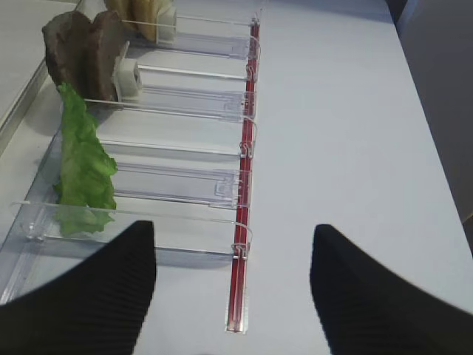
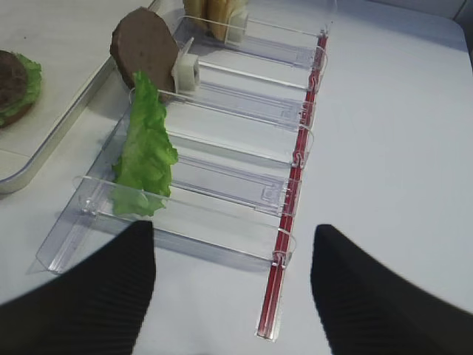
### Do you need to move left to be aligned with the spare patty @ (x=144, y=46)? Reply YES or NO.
YES

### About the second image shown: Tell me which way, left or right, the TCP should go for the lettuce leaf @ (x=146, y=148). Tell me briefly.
The lettuce leaf @ (x=146, y=148)? left.

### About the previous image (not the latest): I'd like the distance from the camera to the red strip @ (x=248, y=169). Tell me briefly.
It's 34.9cm away.

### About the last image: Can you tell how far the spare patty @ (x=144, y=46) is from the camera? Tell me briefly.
Roughly 35.2cm.

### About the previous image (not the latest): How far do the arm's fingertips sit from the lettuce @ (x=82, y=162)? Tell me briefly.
About 17.8cm from the lettuce @ (x=82, y=162).

